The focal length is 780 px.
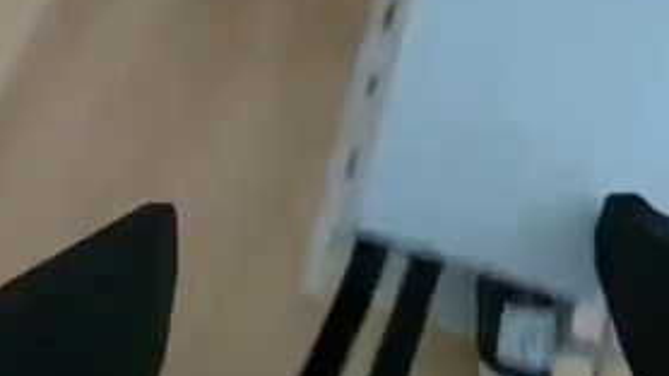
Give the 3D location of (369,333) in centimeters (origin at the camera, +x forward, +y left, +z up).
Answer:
(15.2, -0.6, -2.7)

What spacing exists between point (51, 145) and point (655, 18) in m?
0.103

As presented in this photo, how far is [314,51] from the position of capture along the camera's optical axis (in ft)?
0.508

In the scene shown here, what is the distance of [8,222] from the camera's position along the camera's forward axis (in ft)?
0.448

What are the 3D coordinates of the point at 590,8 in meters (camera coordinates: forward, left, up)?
(0.111, -0.036, 0.026)

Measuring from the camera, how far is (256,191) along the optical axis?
0.489 ft

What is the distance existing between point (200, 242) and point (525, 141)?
0.065 metres

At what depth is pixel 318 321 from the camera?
5.94 inches

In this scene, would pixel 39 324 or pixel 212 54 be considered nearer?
pixel 39 324

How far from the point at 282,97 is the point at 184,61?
0.067 feet

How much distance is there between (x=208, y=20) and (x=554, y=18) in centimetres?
6.9

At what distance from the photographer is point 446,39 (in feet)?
0.359

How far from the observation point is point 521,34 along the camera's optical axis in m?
0.110

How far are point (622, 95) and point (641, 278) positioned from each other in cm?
3.2

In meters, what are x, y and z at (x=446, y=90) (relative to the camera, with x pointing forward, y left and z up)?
(0.109, -0.015, 0.014)

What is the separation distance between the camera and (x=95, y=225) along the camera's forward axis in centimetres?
14.1

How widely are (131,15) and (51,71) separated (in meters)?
0.018

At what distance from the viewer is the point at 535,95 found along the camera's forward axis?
0.360 feet

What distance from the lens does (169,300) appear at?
3.98 inches
